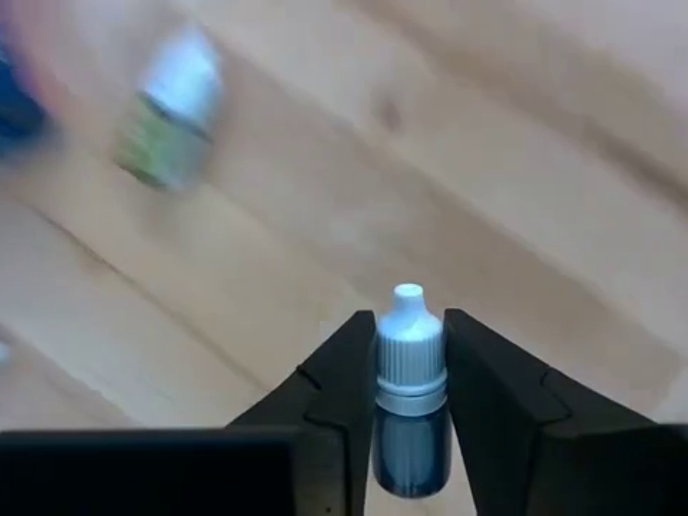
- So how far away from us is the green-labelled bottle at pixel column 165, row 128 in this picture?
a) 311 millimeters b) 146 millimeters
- b)
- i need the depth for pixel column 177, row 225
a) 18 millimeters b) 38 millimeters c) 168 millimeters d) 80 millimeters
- c)
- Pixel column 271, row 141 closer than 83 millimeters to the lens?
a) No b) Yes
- a)
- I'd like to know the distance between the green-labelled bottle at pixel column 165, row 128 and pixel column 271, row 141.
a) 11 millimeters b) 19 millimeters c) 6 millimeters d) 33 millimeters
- d)
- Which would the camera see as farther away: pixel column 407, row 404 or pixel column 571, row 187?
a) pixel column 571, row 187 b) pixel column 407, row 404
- a)
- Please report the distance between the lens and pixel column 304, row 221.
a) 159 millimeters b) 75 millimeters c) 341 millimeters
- a)
